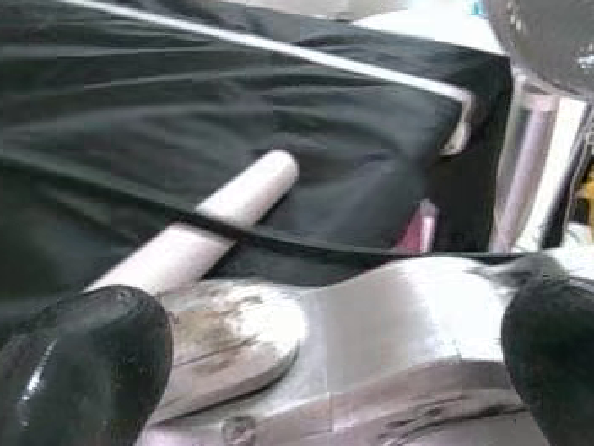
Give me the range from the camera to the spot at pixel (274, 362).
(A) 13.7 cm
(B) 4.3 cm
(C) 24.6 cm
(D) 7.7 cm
A
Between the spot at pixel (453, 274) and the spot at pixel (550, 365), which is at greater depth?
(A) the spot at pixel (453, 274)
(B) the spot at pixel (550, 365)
A
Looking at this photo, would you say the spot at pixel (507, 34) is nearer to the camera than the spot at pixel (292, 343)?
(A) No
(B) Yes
A
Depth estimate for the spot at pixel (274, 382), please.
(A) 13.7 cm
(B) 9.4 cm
A
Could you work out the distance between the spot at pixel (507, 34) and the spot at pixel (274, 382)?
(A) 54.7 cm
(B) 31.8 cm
A
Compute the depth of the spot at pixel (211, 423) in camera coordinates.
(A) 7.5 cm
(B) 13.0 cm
B
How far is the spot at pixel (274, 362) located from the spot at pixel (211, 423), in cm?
1.7 cm
